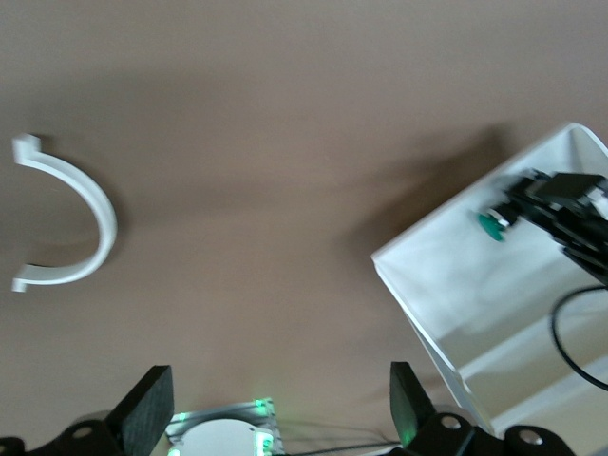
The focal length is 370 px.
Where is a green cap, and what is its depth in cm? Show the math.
Location: (491, 227)
Edges: (479, 214), (503, 237)
Apparent size = √((503 - 479)² + (237 - 214)²) = 33 px
Real size ≈ 3.7 cm
Distance = focal length × real size / apparent size = 370 × 3.7 / 33 = 41.5 cm
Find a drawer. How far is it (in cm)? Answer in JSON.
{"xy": [456, 275], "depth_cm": 48.7}
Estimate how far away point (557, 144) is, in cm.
37.9
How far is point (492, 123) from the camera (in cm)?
44.4
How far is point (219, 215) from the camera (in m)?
0.450
